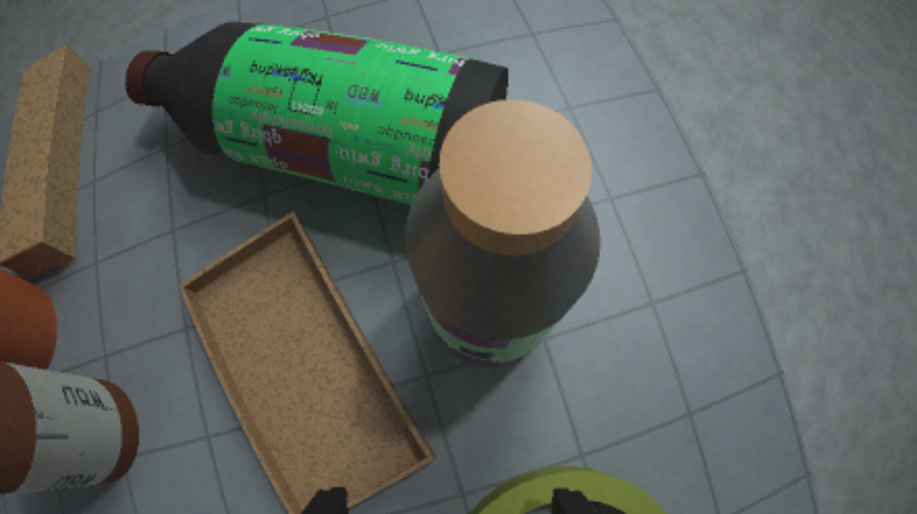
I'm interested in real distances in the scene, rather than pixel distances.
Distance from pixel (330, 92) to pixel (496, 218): 4.7 inches
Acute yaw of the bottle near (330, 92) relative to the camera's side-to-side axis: 18 degrees
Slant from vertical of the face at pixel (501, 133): 90 degrees
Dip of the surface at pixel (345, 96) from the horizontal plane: 20 degrees
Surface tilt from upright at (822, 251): 90 degrees
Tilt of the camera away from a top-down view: 18 degrees
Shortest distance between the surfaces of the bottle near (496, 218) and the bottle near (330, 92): 0.2 inches
